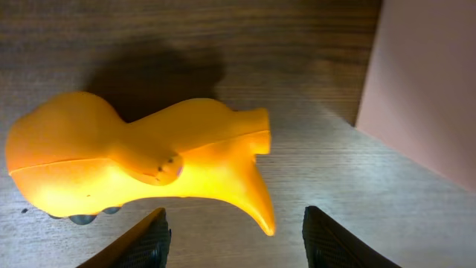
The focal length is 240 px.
On which side, left or right, of the fingers is the orange toy animal?
(1) right (2) left
-> (2)
Measured only along the gripper's pointing direction, how far away from the fingertips is the orange toy animal?
(1) 3.5 centimetres (2) 2.1 centimetres
-> (2)
